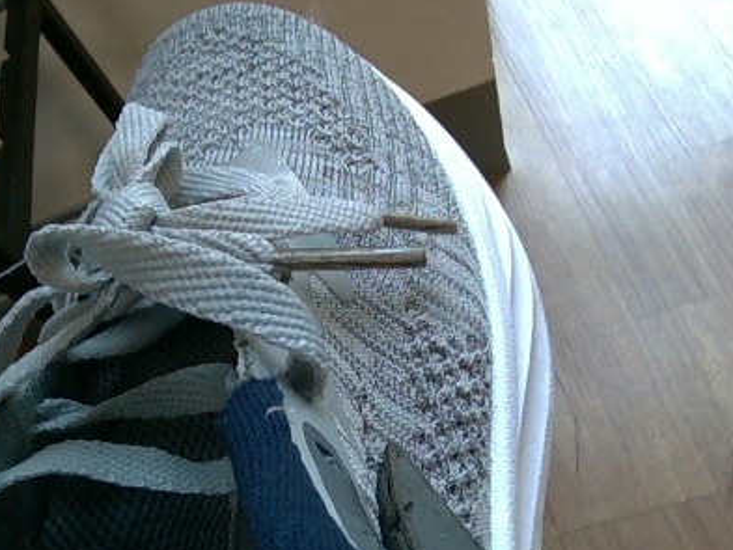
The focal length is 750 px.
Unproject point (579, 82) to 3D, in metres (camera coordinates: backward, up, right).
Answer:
(-0.747, 0.187, 0.205)

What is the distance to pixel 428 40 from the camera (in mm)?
533

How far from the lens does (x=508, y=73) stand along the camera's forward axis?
774 millimetres

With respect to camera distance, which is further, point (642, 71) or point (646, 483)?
point (642, 71)

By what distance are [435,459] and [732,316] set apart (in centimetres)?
55.0

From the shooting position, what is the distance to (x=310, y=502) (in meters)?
0.077

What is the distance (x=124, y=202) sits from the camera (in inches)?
4.60

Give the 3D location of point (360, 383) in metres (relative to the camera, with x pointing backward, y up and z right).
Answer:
(-0.119, -0.017, -0.001)

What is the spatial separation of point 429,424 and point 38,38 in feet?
1.074

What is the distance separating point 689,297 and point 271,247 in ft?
1.861

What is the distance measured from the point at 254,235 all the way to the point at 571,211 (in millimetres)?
595

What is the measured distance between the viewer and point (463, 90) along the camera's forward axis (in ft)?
1.937

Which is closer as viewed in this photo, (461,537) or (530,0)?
(461,537)

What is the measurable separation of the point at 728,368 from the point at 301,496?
1.886ft

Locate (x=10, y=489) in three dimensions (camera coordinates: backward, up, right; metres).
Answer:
(-0.106, -0.032, -0.054)

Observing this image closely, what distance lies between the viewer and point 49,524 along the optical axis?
0.110m

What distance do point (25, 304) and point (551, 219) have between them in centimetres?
59.6

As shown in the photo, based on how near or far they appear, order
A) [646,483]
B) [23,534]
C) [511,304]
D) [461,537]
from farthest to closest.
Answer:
[646,483] → [511,304] → [23,534] → [461,537]

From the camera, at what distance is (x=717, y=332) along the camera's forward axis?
1.946ft

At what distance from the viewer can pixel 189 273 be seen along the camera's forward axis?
95 millimetres

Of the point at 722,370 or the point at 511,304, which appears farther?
the point at 722,370

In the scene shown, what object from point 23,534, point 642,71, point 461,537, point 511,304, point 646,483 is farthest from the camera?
point 642,71

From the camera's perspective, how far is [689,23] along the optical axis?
29.80 inches
